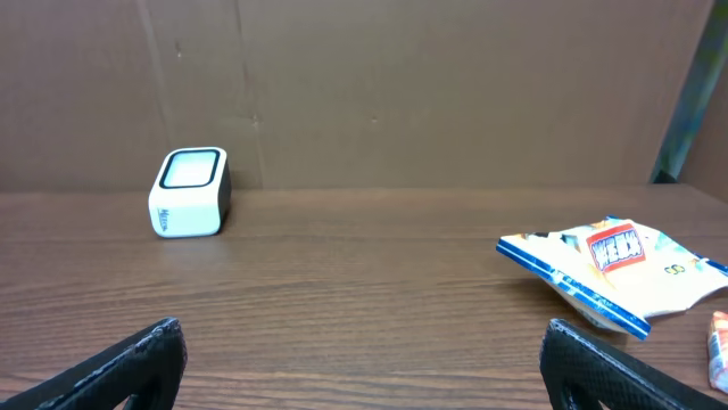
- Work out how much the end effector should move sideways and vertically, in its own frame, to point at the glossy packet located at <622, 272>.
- Right by 10.2 inches; down by 5.6 inches
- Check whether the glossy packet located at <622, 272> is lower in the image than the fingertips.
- No
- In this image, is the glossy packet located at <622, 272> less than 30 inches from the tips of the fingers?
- Yes
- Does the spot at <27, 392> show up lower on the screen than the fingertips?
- Yes
